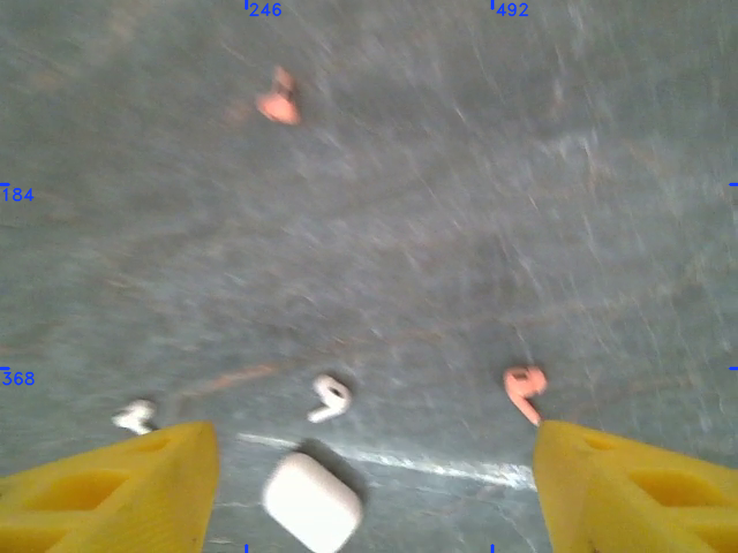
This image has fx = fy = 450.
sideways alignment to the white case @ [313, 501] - 0.037 metres to the left
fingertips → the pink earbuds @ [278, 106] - 0.234 metres
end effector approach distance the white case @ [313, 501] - 0.113 metres
